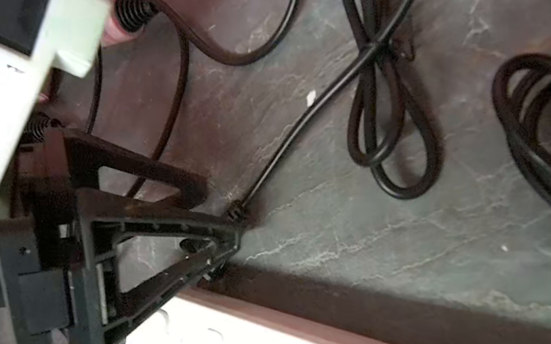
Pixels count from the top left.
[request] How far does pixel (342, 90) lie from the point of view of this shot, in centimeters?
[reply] 22.3 centimeters
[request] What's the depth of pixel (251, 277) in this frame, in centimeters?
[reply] 24.0 centimeters
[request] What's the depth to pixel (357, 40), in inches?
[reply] 8.2 inches
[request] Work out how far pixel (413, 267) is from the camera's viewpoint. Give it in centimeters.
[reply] 18.6 centimeters
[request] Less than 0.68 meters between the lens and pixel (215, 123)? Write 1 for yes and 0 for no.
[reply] 1
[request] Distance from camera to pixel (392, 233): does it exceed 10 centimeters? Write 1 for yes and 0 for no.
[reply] 1
